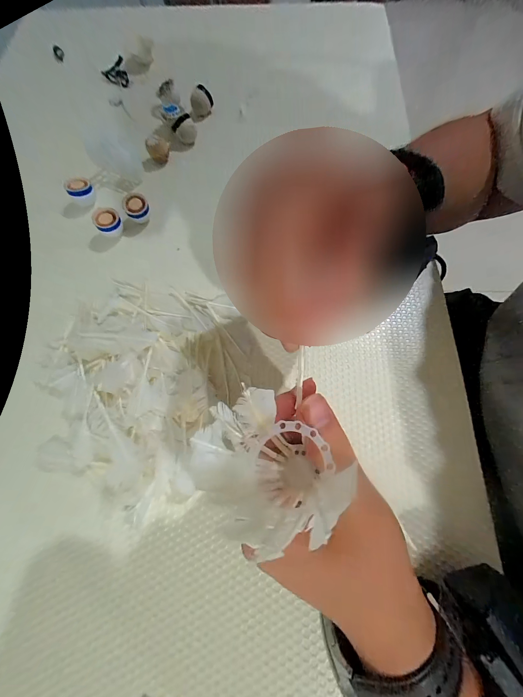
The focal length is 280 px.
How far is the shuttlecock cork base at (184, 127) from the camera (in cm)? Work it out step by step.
Edge pixels: (177, 116), (193, 144)
Physical size: about 4.0 cm
Size in pixels = sqrt((193 - 177)^2 + (144 - 116)^2) = 32 px
Depth = focal length * physical size / size in pixels = 280 * 4.0 / 32 = 35.0 cm
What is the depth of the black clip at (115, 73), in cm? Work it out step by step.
Edge pixels: (109, 67), (128, 87)
Physical size: about 3.9 cm
Size in pixels = sqrt((128 - 109)^2 + (87 - 67)^2) = 28 px
Depth = focal length * physical size / size in pixels = 280 * 3.9 / 28 = 39.0 cm
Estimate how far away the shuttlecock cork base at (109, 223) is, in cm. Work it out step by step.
Edge pixels: (92, 221), (122, 221)
Physical size: about 3.2 cm
Size in pixels = 122 - 92 = 30 px
Depth = focal length * physical size / size in pixels = 280 * 3.2 / 30 = 29.9 cm
